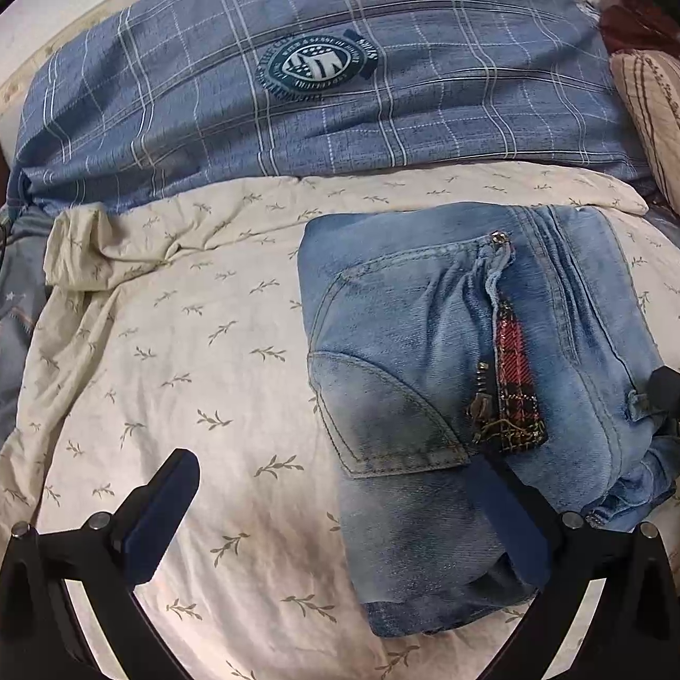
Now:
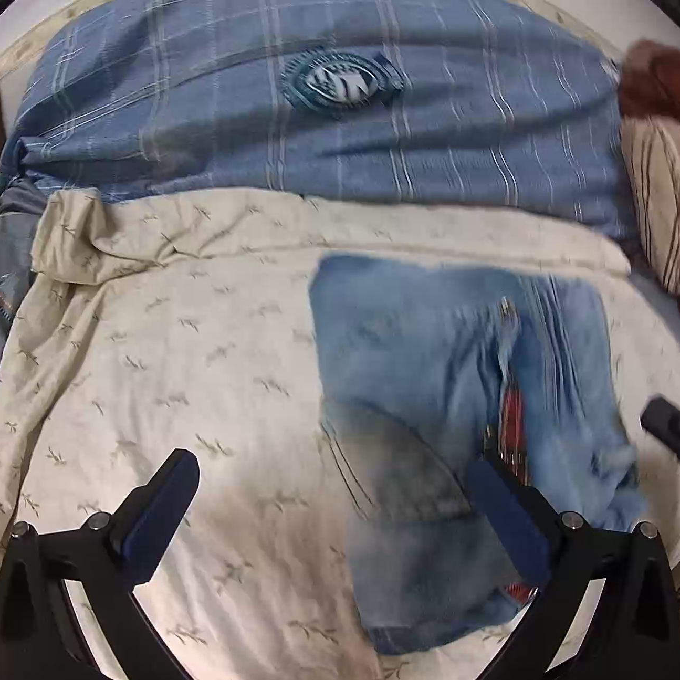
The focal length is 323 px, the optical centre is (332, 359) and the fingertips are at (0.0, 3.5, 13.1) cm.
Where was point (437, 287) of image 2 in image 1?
[421, 228]
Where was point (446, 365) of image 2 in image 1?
[428, 301]
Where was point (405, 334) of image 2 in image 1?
[386, 277]
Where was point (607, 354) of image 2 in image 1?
[628, 283]
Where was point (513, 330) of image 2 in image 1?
[504, 258]
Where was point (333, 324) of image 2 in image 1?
[316, 281]
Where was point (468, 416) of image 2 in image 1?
[456, 350]
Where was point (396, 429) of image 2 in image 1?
[377, 374]
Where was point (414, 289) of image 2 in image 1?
[396, 233]
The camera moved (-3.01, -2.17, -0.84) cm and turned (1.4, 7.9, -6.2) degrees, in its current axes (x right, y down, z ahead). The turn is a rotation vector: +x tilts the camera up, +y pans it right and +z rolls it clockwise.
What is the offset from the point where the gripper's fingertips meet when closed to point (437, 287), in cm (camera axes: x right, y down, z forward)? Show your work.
In image 1: (421, 228)
Lens distortion: large, but it has little effect on this depth
Without the rotation = (421, 228) rotated by (-1.4, -7.9, 6.2) degrees = (387, 248)
Parallax in x = 387 - 437 = -50 px
Pixels from centre = 387 - 332 = 55 px
Depth = (focal length * move right - pixels from centre * move ahead) / parallax = (323 * (-3.01) - 55 * (-0.84)) / (-50) = (-972.23 - (-46.2)) / (-50) = -926.03 / (-50) = 18.5 cm
Right of the camera ≈ 6.4 cm
Down from the camera ≈ -4.4 cm
Offset = (right, down, depth) - fingertips = (6.4, -4.4, 18.5) - (0.0, 3.5, 13.1) = (6.4, -7.9, 5.4) cm
If I closed now, would that point be between the fingertips? no
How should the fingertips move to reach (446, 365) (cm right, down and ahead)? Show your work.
In image 1: (428, 301)
Lens distortion: small
Without the rotation = (428, 301) rotated by (-1.4, -7.9, 6.2) degrees = (386, 319)
Parallax in x = 386 - 446 = -60 px
Pixels from centre = 386 - 332 = 54 px
Depth = (focal length * move right - pixels from centre * move ahead) / parallax = (323 * (-3.01) - 54 * (-0.84)) / (-60) = (-972.23 - (-45.36)) / (-60) = -926.87 / (-60) = 15.4 cm
Right of the camera ≈ 5.7 cm
Down from the camera ≈ 0.3 cm
Offset = (right, down, depth) - fingertips = (5.7, 0.3, 15.4) - (0.0, 3.5, 13.1) = (5.7, -3.2, 2.3) cm
If I closed now, would that point be between the fingertips? no
